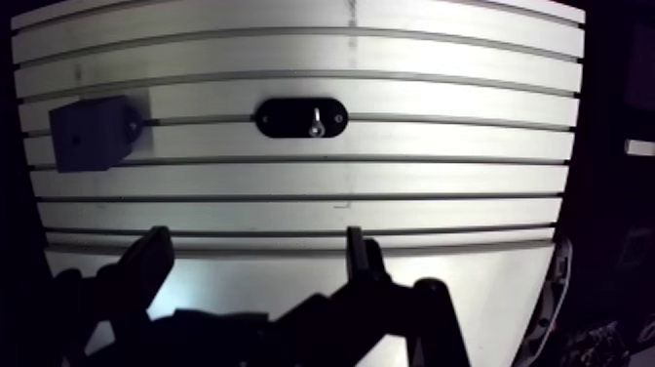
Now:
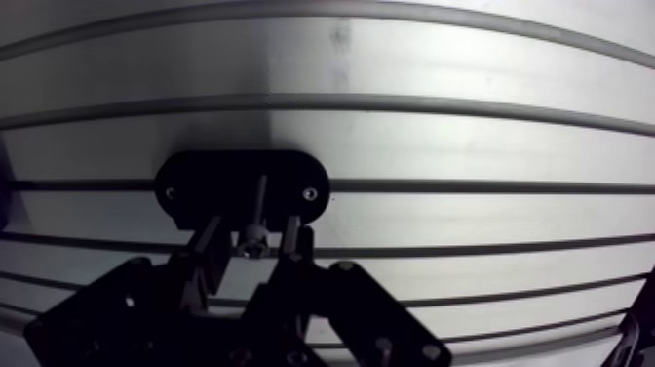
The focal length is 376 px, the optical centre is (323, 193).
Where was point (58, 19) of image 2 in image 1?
[205, 24]
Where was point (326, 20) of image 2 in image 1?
[345, 36]
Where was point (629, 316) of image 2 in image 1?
[557, 232]
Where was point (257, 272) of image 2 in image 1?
[306, 173]
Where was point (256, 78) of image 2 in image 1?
[314, 62]
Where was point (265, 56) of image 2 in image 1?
[318, 51]
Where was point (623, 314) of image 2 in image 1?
[552, 229]
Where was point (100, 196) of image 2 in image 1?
[215, 126]
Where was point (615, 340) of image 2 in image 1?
[550, 247]
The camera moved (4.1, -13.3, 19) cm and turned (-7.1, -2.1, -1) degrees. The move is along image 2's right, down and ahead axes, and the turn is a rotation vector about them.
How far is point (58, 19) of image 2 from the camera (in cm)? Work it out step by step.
Match in image 1: (205, 24)
Lens distortion: too large to triangulate
Estimated depth ≈ 16.2 cm
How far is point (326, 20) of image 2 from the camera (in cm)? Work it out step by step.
Match in image 1: (345, 36)
Lens distortion: too large to triangulate
Estimated depth ≈ 17.2 cm
